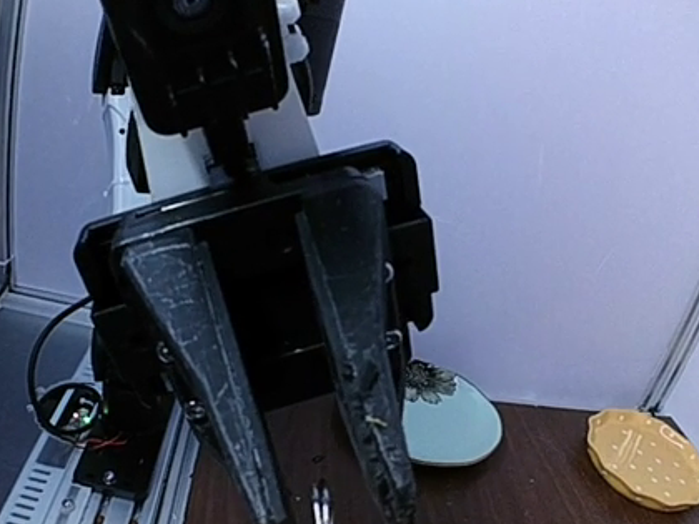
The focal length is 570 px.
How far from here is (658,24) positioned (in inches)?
24.02

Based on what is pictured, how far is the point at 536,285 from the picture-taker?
2.449 ft

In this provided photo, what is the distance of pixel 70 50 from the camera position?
22.45 inches

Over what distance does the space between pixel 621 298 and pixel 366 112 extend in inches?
18.11

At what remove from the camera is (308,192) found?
14.2cm

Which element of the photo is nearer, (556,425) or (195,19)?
(195,19)

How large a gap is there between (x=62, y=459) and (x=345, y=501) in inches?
10.68

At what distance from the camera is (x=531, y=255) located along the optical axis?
0.729m

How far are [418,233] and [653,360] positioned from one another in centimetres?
81.9

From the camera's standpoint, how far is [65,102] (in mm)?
594

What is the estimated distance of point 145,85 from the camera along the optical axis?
0.123 metres

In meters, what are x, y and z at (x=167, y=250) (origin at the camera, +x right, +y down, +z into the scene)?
(-0.044, -0.003, 0.132)

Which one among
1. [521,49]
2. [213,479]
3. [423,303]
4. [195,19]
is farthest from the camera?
[521,49]

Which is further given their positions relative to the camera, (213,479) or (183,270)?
(213,479)

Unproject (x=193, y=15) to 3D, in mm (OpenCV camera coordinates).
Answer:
(-33, -53, 111)

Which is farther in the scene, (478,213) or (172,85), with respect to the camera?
(478,213)

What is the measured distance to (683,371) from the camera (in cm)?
79.8

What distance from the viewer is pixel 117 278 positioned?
137 mm

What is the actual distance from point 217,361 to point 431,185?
0.586m

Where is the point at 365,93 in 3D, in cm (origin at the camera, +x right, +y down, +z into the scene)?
(1.9, -19.2, 62.9)

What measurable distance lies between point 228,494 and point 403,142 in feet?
1.419

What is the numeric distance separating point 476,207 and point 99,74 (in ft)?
1.523

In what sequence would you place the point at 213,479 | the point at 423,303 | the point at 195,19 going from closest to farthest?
1. the point at 195,19
2. the point at 423,303
3. the point at 213,479
